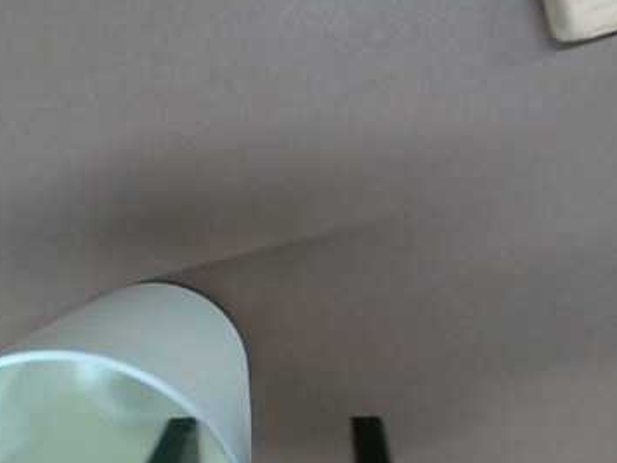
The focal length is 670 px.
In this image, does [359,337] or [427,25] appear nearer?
[427,25]

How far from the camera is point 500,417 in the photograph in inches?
8.46

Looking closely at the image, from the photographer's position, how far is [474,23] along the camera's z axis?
18.9 cm

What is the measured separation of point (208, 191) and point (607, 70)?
122 mm

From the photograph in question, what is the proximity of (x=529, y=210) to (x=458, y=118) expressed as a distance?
0.04 meters

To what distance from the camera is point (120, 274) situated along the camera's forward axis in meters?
0.21

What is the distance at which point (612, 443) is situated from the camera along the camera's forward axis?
216 millimetres

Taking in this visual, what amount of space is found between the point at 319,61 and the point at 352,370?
0.10 m

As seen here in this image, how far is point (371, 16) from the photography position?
0.19m

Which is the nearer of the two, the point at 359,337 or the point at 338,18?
the point at 338,18

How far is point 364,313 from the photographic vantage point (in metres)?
0.21

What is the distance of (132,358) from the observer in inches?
5.69

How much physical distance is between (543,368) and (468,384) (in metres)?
0.02

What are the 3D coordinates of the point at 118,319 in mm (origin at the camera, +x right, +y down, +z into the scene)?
(-47, 22, 169)

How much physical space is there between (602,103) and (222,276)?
0.406ft

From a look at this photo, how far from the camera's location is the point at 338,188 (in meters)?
0.20

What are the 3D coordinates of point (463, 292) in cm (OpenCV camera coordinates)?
(4.8, 1.8, 20.6)

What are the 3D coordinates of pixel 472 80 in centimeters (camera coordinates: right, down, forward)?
(4.8, -4.4, 19.3)

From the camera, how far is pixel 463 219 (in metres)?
0.20

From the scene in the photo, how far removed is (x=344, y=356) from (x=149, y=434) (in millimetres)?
67
